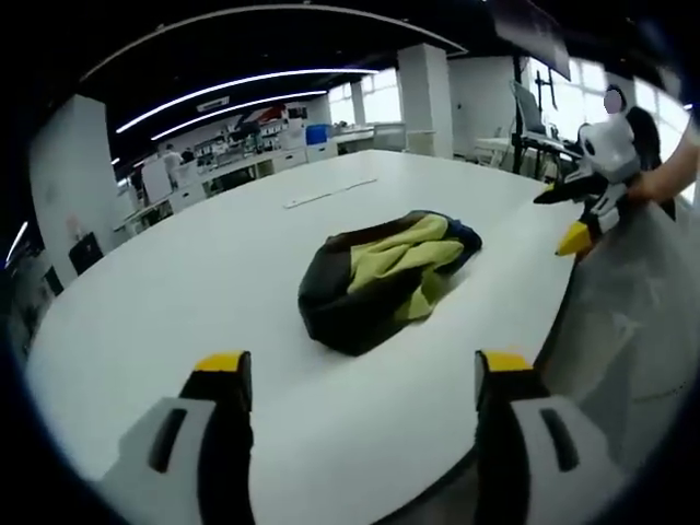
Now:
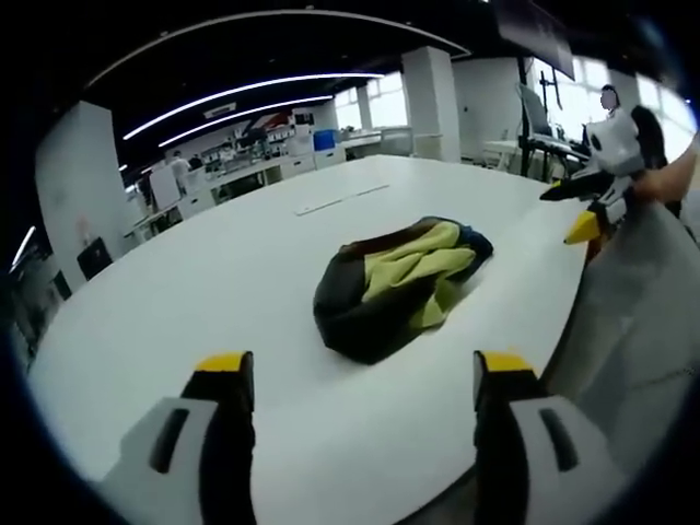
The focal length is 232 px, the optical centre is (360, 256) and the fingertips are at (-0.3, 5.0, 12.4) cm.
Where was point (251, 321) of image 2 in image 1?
[238, 314]
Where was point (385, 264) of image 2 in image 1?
[371, 255]
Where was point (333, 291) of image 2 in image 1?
[318, 281]
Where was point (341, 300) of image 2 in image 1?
[327, 290]
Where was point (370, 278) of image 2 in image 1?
[355, 269]
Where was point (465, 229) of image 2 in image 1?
[453, 222]
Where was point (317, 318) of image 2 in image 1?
[302, 309]
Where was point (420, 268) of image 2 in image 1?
[406, 260]
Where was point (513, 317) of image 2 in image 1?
[502, 311]
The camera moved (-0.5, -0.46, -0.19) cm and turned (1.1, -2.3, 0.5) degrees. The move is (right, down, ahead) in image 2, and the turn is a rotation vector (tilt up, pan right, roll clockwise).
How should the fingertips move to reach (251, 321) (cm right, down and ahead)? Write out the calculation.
Match in image 1: (238, 314)
Lens distortion: too large to triangulate
Estimated depth ≈ 26.8 cm
Right of the camera ≈ -14.2 cm
Down from the camera ≈ 8.3 cm
Offset = (right, down, depth) - fingertips = (-14.2, 8.3, 26.8) - (-0.3, 5.0, 12.4) = (-13.9, 3.3, 14.4) cm
Would closing now pinch that exact spot? no
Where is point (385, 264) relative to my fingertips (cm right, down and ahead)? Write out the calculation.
Match in image 1: (371, 255)
Lens distortion: small
Corrected for the turn = (371, 255) rotated by (-1.1, 2.3, -0.5) degrees = (380, 259)
Shift in x = 380 - 385 = -5 px, too small to triangulate
Estimated depth ≈ 24.0 cm
Right of the camera = (x - centre x) · depth / focal length = (385 - 360) · 24.0 / 232 = 2.6 cm
Down from the camera = (y - centre y) · depth / focal length = (264 - 256) · 24.0 / 232 = 0.8 cm
Offset = (right, down, depth) - fingertips = (2.6, 0.8, 24.0) - (-0.3, 5.0, 12.4) = (2.9, -4.2, 11.6) cm
Would closing now pinch that exact spot? no
